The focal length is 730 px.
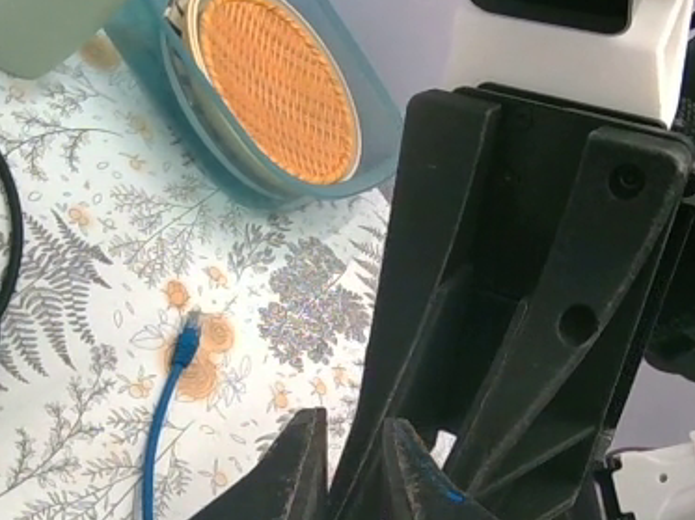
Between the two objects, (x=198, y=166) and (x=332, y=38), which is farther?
(x=332, y=38)

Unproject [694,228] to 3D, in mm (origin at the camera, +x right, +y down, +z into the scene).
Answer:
(128, -11, 269)

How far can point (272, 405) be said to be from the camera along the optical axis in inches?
20.51

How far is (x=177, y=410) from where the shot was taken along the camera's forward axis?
45.9cm

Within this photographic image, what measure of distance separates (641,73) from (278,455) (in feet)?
0.387

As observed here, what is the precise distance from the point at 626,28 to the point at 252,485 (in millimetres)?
128

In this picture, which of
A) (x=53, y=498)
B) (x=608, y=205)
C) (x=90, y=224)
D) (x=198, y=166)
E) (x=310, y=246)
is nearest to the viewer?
(x=608, y=205)

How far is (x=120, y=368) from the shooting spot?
446 millimetres

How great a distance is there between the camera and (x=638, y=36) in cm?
16.4

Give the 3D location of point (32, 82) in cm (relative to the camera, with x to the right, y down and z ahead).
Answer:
(-21.5, -12.0, 51.6)

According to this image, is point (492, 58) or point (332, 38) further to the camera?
point (332, 38)

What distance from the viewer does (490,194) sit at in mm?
184

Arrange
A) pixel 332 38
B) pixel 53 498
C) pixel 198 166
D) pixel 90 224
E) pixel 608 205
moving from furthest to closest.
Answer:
pixel 332 38 → pixel 198 166 → pixel 90 224 → pixel 53 498 → pixel 608 205

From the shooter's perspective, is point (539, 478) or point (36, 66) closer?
point (539, 478)

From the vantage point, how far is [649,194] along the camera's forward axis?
0.155m

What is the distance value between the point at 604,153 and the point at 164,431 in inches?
13.96

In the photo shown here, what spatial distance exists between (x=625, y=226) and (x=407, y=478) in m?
0.085

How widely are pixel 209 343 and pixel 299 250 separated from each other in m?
0.155

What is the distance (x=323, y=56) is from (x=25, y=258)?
1.227 feet

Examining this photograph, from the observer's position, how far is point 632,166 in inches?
6.23

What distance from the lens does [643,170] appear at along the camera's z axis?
15.6 centimetres

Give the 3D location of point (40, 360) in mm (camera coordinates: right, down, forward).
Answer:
(-173, 57, 410)

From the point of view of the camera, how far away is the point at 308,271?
0.633 metres
